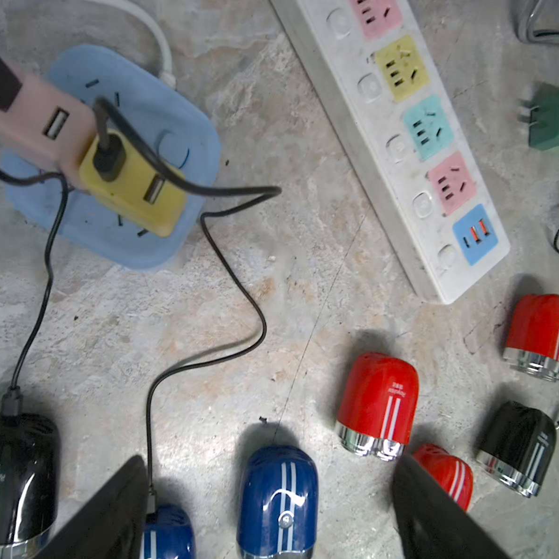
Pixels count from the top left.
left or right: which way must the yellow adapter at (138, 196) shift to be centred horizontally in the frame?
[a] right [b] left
[a]

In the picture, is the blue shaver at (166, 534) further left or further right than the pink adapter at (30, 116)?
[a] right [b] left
[a]

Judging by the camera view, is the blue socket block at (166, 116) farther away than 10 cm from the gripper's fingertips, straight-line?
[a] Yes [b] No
[a]

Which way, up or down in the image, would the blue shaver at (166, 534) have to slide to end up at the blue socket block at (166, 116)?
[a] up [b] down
[a]

